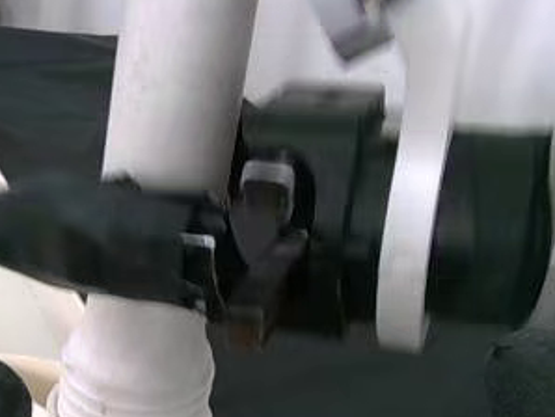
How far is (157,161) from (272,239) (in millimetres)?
41

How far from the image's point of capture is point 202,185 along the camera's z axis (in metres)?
0.208

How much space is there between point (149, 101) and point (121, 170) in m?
0.021

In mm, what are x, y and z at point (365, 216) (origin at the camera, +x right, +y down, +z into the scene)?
(20, 2, 184)

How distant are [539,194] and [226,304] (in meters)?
0.074

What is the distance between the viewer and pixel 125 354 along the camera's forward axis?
0.228 meters

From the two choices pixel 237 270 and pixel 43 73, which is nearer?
pixel 237 270

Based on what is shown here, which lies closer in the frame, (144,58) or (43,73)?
(144,58)

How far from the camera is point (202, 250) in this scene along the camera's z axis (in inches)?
6.96

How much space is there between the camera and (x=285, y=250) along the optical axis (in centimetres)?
18.6

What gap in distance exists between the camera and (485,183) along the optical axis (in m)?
0.179

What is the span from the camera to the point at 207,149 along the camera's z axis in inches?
8.07

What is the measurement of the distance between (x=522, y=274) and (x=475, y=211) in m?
0.017

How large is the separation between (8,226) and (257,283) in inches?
2.50

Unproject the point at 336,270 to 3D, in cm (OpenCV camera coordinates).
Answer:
(1.4, 1.5, 18.9)

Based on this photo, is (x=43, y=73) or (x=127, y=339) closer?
(x=127, y=339)

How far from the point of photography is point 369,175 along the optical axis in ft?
0.607

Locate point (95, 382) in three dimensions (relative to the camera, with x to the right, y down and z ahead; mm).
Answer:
(-57, 55, 234)

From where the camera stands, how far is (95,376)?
9.19 inches

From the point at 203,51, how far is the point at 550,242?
9.4 cm

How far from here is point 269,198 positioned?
7.31 inches
